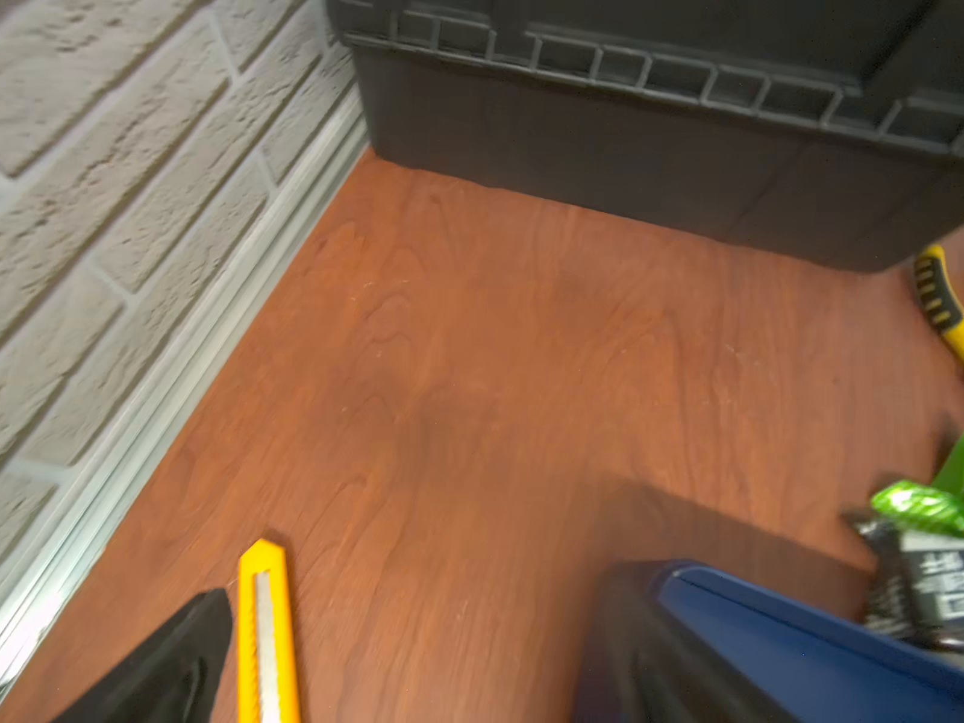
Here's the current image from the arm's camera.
Query: How far do the arm's fingertips sit from the yellow utility knife at column 267, row 669?
Options: 13 inches | 3 inches | 6 inches
Result: 6 inches
